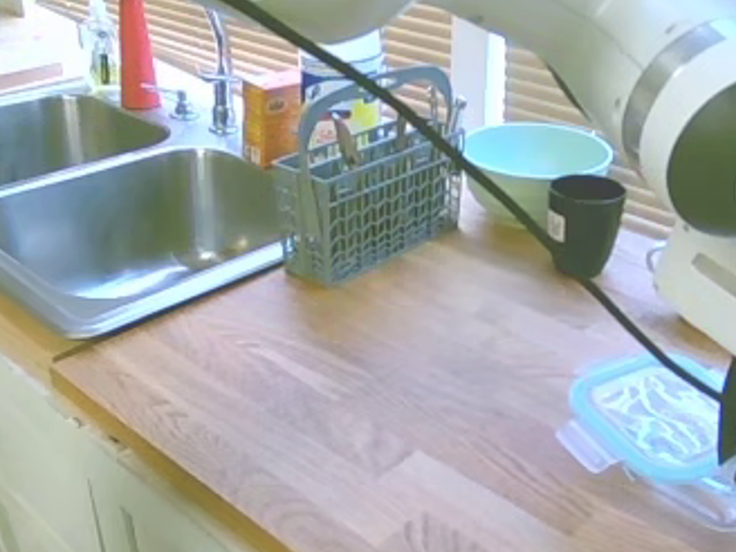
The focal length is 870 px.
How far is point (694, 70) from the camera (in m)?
0.380
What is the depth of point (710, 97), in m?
0.368
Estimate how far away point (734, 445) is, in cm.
58.5
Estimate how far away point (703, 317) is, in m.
0.564
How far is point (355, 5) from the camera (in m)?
0.296
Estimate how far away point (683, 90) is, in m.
0.380
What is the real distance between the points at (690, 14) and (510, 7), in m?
0.085
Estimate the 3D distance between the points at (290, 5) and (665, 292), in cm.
37.8
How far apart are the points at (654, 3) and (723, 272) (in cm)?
18.8
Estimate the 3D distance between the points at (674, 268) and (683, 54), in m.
0.210
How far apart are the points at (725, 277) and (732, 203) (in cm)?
17.0
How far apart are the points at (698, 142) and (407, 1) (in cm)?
14.1
